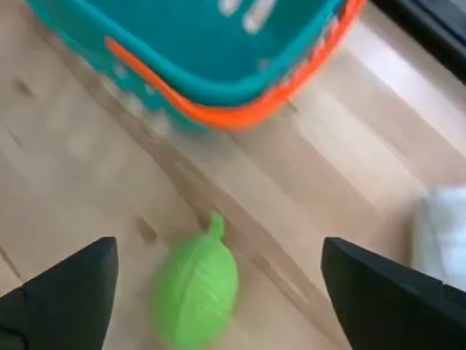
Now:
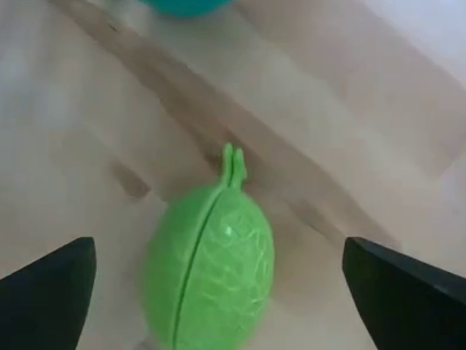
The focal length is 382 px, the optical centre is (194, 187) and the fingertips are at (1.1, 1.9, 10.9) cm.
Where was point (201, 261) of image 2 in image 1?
[195, 278]
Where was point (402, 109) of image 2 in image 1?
[324, 203]
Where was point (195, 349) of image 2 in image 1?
[185, 335]
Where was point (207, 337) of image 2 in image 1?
[194, 327]
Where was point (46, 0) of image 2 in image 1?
[104, 110]
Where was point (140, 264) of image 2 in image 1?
[148, 287]
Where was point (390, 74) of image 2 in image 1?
[319, 182]
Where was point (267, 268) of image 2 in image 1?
[233, 289]
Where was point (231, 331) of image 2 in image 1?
[208, 325]
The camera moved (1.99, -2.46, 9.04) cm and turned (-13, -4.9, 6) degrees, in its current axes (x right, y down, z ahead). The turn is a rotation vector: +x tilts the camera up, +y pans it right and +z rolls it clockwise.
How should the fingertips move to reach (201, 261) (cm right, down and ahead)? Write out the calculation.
Match in image 1: (195, 278)
Lens distortion: small
With the camera's turn undone = (195, 278) rotated by (13, 4.9, -6) degrees = (232, 188)
Parallax in y = 188 - 261 = -73 px
Pixels from centre = 188 - 187 = 1 px
Depth = (focal length × move down - pixels from centre × move ahead) / parallax = (382 × (-2.46) - 1 × 9.04) / (-73) = (-939.72 - 9.04) / (-73) = -948.76 / (-73) = 13.0 cm
Right of the camera = (x - centre x) × depth / focal length = (201 - 194) × 13.0 / 382 = 0.2 cm
Down from the camera = (y - centre y) × depth / focal length = (261 - 187) × 13.0 / 382 = 2.5 cm
From the fingertips = (right, down, depth) - fingertips = (0.2, 2.5, 13.0) - (1.1, 1.9, 10.9) = (-0.9, 0.6, 2.1) cm
Between the fingers? no
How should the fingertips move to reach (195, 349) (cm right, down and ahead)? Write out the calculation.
Match in image 1: (185, 335)
Lens distortion: small
With the camera's turn undone = (185, 335) rotated by (13, 4.9, -6) degrees = (228, 241)
Parallax in y = 241 - 349 = -108 px
Pixels from centre = 241 - 187 = 54 px
Depth = (focal length × move down - pixels from centre × move ahead) / parallax = (382 × (-2.46) - 54 × 9.04) / (-108) = (-939.72 - 488.16) / (-108) = -1427.88 / (-108) = 13.2 cm
Right of the camera = (x - centre x) × depth / focal length = (195 - 194) × 13.2 / 382 = 0.0 cm
Down from the camera = (y - centre y) × depth / focal length = (349 - 187) × 13.2 / 382 = 5.6 cm
From the fingertips = (right, down, depth) - fingertips = (0.0, 5.6, 13.2) - (1.1, 1.9, 10.9) = (-1.1, 3.7, 2.3) cm
Between the fingers? no
